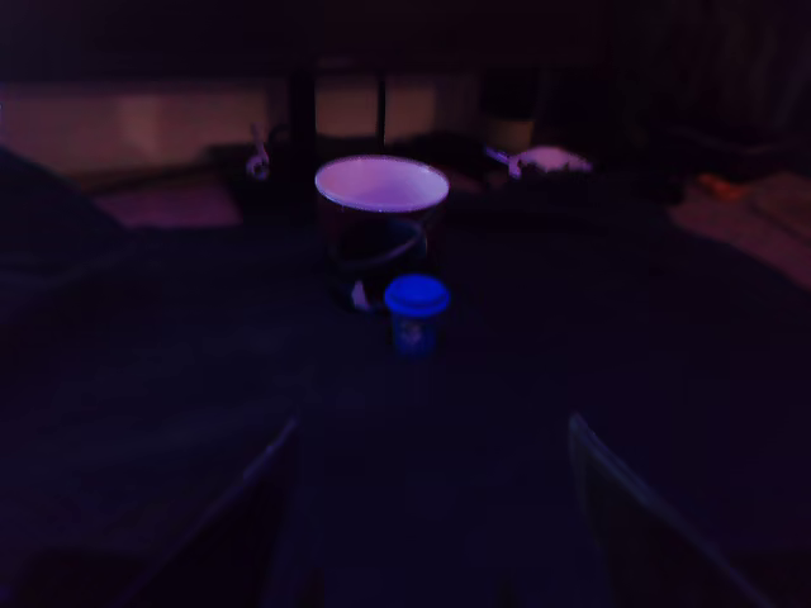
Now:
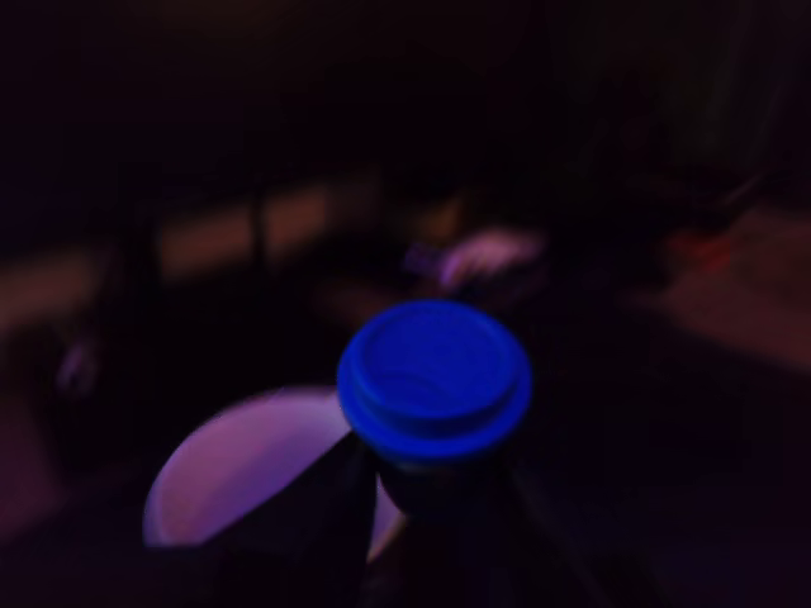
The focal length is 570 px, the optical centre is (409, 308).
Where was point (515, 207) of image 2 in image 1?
[581, 136]
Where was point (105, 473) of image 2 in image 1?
[272, 215]
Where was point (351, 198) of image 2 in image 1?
[454, 107]
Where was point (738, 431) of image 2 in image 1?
[682, 271]
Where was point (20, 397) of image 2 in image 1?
[220, 178]
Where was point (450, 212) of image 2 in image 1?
[526, 126]
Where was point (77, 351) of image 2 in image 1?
[261, 153]
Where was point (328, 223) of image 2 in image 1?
[433, 124]
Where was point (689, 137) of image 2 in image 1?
[735, 99]
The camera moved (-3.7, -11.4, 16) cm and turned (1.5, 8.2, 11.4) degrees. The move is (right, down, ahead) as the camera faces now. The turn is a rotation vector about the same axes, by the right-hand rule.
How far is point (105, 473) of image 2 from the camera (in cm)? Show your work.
In image 1: (272, 215)
Lens distortion: small
Without the rotation = (272, 215) rotated by (-1.5, -8.2, -11.4) degrees = (168, 265)
Shift in y = 265 - 473 = -208 px
Pixels from centre = 265 - 308 = -43 px
Depth = (focal length · move down - pixels from centre · move ahead) / shift = (570 · (-11.4) - (-43) · 16) / (-208) = (-6498 - (-688)) / (-208) = -5810 / (-208) = 27.9 cm
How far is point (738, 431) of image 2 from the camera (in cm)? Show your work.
In image 1: (682, 271)
Lens distortion: small
Without the rotation = (682, 271) rotated by (-1.5, -8.2, -11.4) degrees = (577, 245)
Shift in y = 245 - 431 = -186 px
Pixels from centre = 245 - 308 = -63 px
Depth = (focal length · move down - pixels from centre · move ahead) / shift = (570 · (-11.4) - (-63) · 16) / (-186) = (-6498 - (-1008)) / (-186) = -5490 / (-186) = 29.5 cm
